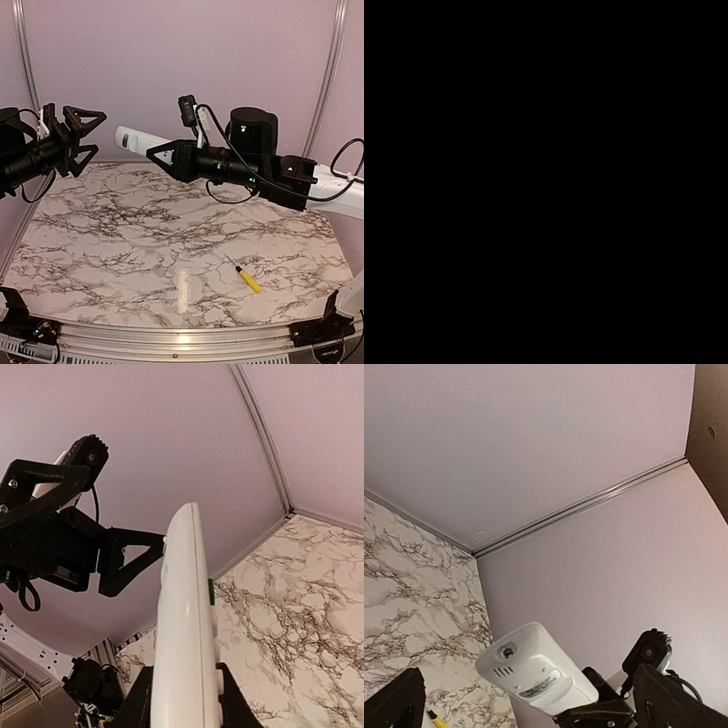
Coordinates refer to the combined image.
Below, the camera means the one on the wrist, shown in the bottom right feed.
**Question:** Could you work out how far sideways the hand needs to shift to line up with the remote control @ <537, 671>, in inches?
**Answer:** 0.2 inches to the right, approximately.

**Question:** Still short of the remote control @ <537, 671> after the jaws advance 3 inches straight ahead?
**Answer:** no

